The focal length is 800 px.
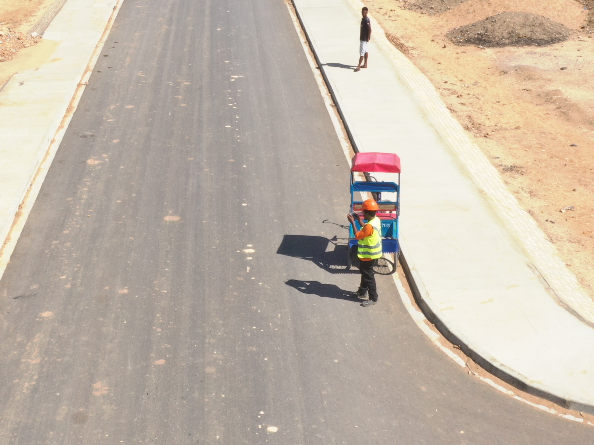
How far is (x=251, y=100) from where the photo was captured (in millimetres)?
18065

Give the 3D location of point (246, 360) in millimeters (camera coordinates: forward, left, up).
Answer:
(9680, 620, -1648)

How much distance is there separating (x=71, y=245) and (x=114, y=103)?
655 centimetres

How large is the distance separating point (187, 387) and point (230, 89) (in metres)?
10.9

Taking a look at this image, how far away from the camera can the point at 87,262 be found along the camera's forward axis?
1160 centimetres

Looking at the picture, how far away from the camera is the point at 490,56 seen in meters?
22.5

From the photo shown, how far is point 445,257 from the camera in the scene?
11982 mm

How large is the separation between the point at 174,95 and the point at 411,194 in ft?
23.0

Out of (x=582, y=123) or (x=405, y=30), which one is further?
(x=405, y=30)

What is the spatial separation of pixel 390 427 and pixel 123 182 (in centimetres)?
723

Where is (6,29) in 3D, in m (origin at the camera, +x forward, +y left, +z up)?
(22.60, 8.53, 5.68)

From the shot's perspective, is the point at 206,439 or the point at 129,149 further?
the point at 129,149

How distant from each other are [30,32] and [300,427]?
18.9 m

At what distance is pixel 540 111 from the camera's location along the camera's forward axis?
60.7ft

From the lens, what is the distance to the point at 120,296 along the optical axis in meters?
10.8

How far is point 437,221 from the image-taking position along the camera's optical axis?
1293 cm

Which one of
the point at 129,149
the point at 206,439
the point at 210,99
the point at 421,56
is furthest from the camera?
the point at 421,56

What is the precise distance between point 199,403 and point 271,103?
402 inches

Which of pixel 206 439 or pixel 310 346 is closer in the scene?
pixel 206 439

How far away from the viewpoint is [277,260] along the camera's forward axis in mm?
11853

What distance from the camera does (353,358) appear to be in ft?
32.6

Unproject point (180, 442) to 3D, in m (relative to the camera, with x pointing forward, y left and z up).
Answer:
(8.35, 1.21, -2.28)

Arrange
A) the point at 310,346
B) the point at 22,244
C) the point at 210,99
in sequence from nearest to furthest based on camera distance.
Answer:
the point at 310,346
the point at 22,244
the point at 210,99
